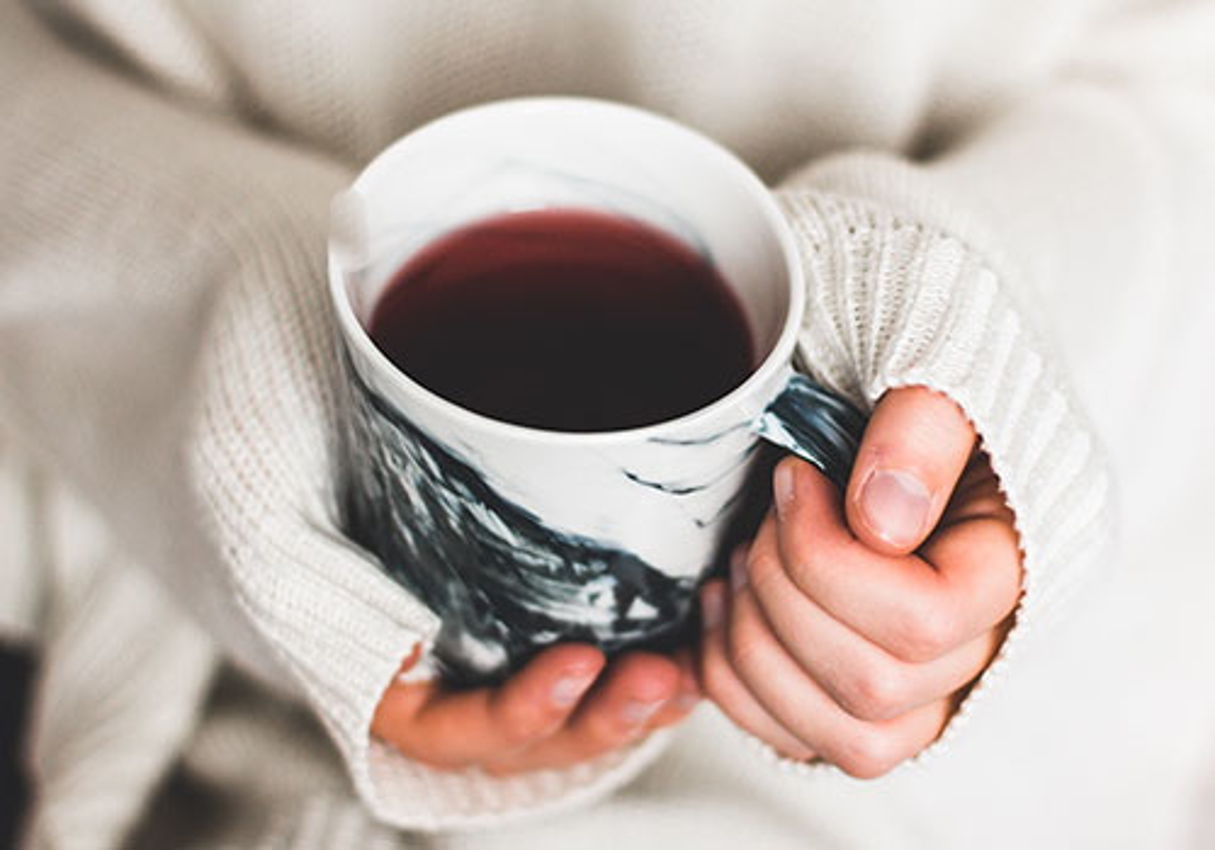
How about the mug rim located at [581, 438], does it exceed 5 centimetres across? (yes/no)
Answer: Yes.
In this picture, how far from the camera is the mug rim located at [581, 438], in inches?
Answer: 10.5 inches.
